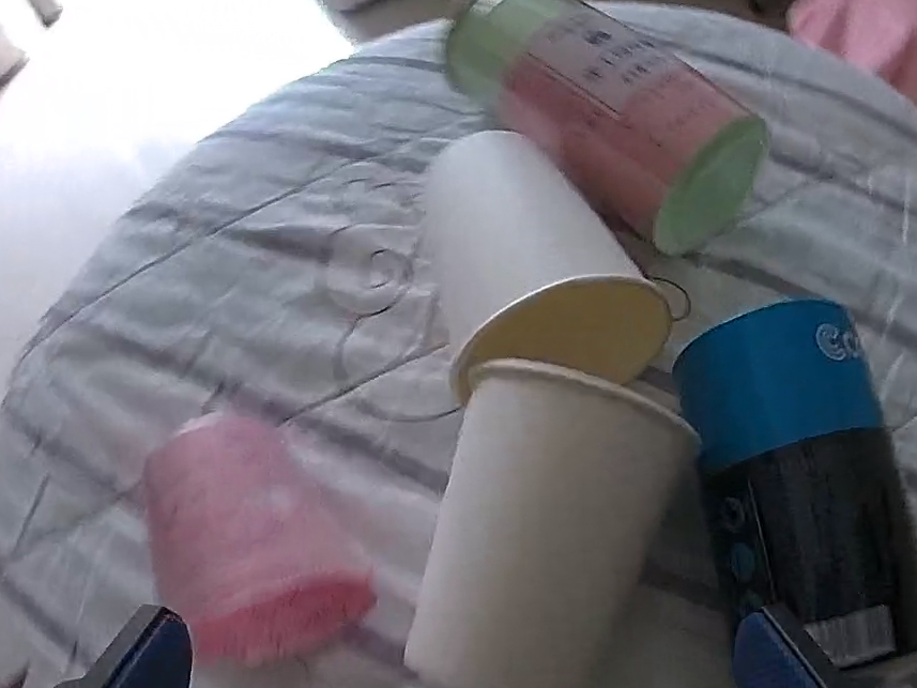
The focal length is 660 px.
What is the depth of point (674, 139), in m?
0.20
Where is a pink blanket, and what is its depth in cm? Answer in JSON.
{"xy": [874, 18], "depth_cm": 54.6}
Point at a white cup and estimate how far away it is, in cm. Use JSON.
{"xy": [565, 472], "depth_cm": 16.7}
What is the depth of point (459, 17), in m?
0.25
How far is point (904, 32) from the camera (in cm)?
51.0
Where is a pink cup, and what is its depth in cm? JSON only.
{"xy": [256, 564], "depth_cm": 17.3}
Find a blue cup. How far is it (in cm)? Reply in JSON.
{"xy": [808, 520], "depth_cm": 15.7}
